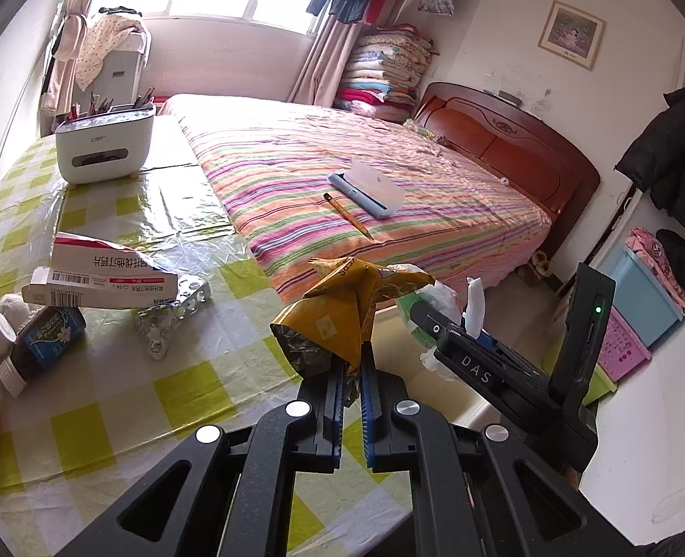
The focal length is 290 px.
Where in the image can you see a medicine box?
(100, 276)

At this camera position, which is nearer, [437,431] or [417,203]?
[437,431]

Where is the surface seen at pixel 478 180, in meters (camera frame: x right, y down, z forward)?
(0.753, -0.550, 1.406)

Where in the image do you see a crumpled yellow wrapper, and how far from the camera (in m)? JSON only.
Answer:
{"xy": [342, 304], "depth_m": 0.105}

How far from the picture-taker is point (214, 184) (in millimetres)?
502

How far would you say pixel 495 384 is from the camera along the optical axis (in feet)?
0.435

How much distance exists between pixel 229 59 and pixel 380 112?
149.4cm

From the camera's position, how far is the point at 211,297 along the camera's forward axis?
0.279 meters

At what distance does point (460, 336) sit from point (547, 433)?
8.0 cm

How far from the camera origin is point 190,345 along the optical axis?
230mm

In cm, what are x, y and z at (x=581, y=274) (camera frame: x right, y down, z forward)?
(13.6, -0.3, 12.2)

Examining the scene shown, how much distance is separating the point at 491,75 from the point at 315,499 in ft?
9.071

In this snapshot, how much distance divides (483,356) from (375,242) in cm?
33.4

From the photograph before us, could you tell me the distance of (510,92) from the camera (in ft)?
5.455

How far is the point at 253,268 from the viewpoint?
0.332 metres

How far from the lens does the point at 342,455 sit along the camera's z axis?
19.9cm

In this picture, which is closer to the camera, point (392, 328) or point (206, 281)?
point (206, 281)

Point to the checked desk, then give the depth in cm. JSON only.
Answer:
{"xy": [198, 378], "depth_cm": 20.9}

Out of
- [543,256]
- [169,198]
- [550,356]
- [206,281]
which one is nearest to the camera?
[206,281]

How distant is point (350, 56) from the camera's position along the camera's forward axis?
2.288 metres
